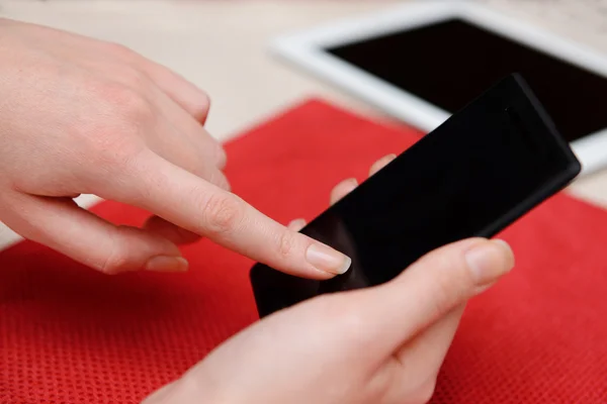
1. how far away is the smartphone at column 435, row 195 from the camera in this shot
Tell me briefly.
Maybe 33.3 centimetres.
